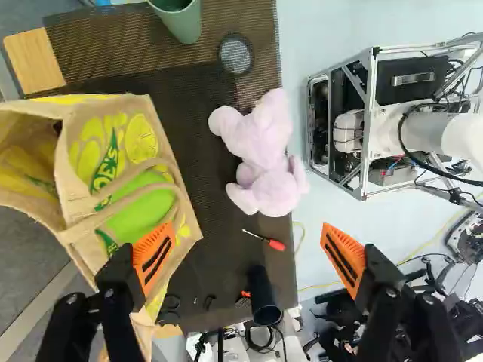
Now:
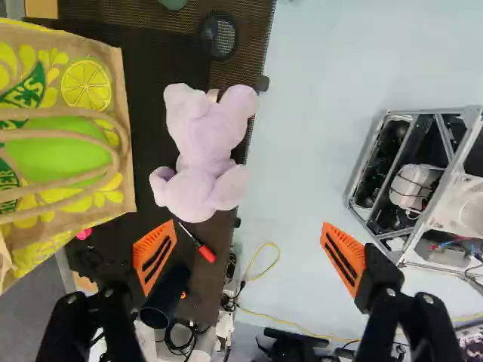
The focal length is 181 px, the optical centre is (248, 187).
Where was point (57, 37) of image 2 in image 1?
[118, 100]
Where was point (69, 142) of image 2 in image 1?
[147, 195]
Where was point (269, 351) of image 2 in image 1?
[324, 315]
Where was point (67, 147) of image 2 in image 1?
[146, 201]
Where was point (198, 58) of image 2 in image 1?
[223, 79]
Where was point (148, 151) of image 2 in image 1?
[199, 178]
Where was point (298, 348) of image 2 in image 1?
[349, 299]
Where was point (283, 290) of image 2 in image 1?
[318, 257]
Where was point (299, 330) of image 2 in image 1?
[343, 284]
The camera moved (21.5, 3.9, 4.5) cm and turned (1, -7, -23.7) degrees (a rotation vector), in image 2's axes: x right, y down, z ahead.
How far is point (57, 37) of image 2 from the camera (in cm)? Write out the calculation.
Match in image 1: (118, 100)
Lens distortion: too large to triangulate
Depth ~ 28.7 cm
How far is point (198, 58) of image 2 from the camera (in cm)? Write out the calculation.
Match in image 1: (223, 79)
Lens distortion: small
With the camera's turn undone = (223, 79) rotated by (-1, 7, 23.7) degrees = (289, 86)
Disparity in x = 289 - 198 = 91 px
Pixels from centre = 289 - 248 = 41 px
Depth = (focal length * move right - pixels from centre * move ahead) / disparity = (181 * 21.5 - 41 * 4.5) / 91 = (3891.5 - 184.5) / 91 = 3707 / 91 = 40.7 cm
